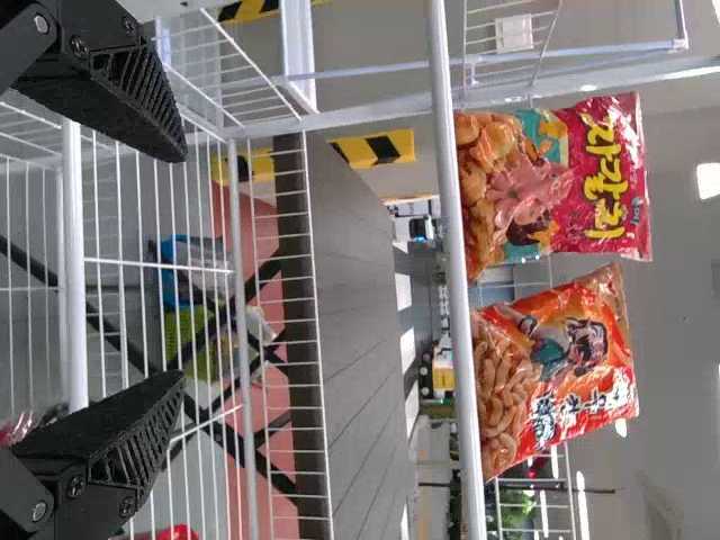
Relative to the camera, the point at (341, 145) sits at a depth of 158.2 cm.
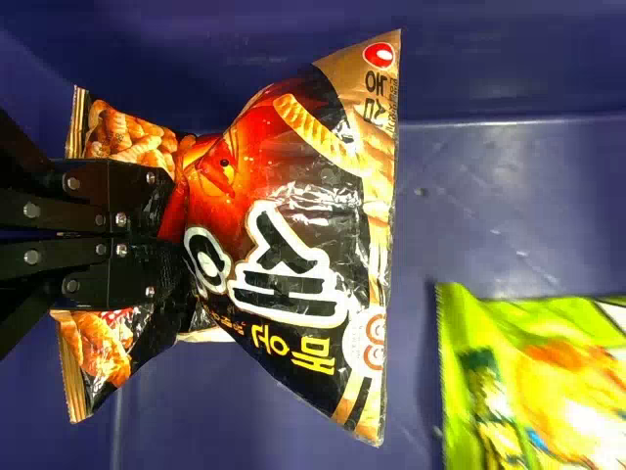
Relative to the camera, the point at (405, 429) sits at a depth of 23.8 cm.
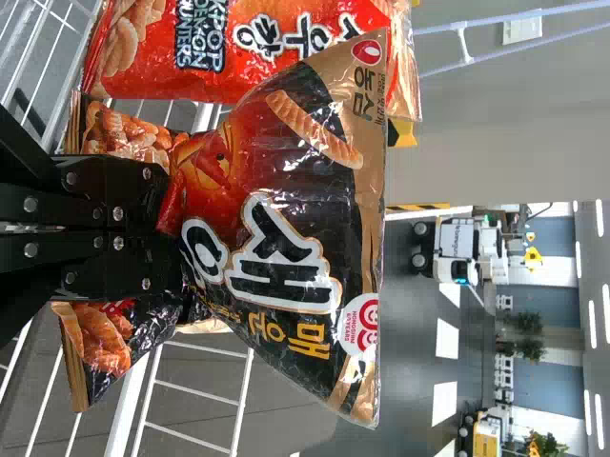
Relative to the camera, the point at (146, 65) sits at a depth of 23.0 cm.
